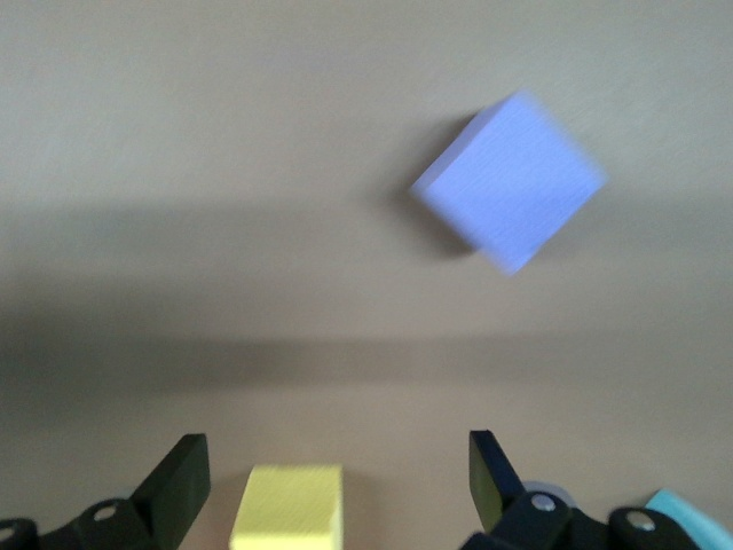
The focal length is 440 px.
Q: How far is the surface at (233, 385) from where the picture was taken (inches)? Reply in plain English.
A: From where the picture was taken, the surface at (233, 385) is about 11.1 inches away.
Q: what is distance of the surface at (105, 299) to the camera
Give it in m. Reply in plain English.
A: The distance between the lens and the surface at (105, 299) is 0.269 metres.
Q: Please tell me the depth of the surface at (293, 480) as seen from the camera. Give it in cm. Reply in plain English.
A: From the viewpoint of this photo, the surface at (293, 480) is 28.7 centimetres away.
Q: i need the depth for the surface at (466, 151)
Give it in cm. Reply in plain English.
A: In this image, the depth of the surface at (466, 151) is roughly 19.9 centimetres.
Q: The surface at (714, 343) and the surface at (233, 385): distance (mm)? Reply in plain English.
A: The surface at (714, 343) and the surface at (233, 385) are 314 millimetres apart.
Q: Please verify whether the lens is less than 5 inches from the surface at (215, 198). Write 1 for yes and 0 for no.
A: 0
